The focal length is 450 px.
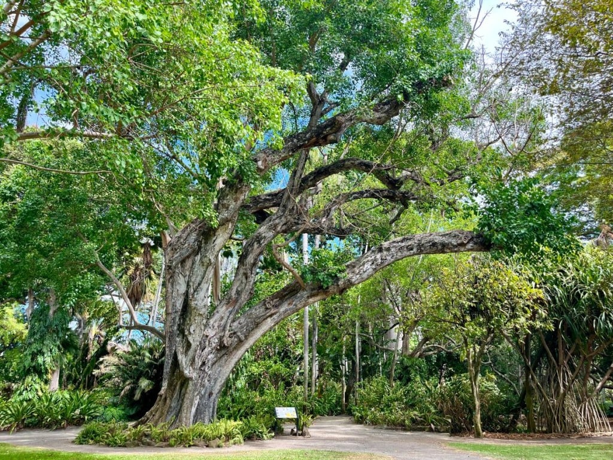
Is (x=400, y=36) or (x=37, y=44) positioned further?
(x=400, y=36)

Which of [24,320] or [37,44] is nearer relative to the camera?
[37,44]

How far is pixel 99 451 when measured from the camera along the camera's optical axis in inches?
305

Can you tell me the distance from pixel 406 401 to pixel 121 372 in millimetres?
8367

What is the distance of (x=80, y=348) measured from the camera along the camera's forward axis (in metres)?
16.7

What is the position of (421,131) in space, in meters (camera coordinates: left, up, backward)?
(-2.83, 2.42, -11.09)

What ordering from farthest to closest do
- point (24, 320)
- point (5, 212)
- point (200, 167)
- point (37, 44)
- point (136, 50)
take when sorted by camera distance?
1. point (24, 320)
2. point (5, 212)
3. point (200, 167)
4. point (136, 50)
5. point (37, 44)

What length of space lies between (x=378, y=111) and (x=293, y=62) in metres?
2.28

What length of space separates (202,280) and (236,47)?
5155 millimetres

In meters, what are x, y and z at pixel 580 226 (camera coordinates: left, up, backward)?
(-7.15, 0.09, -11.76)

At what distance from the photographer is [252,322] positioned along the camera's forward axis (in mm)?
9891

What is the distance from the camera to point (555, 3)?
7.57 metres

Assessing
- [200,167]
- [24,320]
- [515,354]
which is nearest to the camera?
[200,167]

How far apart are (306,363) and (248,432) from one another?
196 inches

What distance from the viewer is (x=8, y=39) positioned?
459 cm

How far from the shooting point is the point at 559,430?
10117 mm

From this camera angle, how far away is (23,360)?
525 inches

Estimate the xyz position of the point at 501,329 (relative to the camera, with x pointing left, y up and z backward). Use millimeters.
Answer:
(-4214, -2136, -9727)

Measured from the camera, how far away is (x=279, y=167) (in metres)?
13.5

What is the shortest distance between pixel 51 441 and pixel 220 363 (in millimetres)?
3532

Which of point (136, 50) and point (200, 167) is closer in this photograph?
point (136, 50)

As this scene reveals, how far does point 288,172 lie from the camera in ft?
46.5

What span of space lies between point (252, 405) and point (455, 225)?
29.1ft
